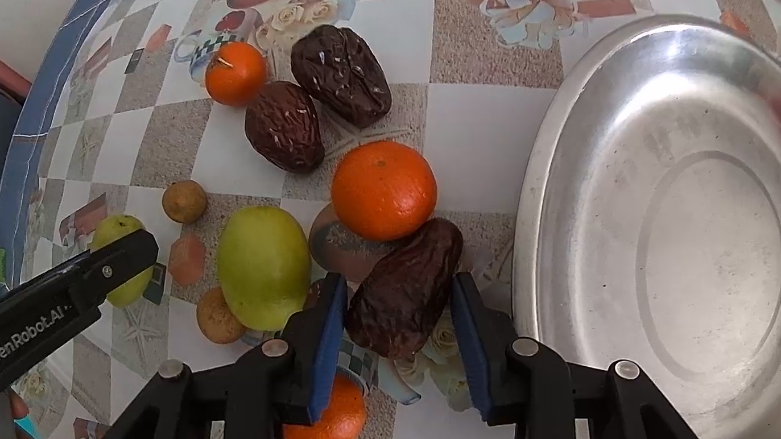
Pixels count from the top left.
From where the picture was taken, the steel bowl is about 12 cm away.
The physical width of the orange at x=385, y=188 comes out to 4 cm.
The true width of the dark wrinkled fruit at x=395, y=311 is 3 cm.
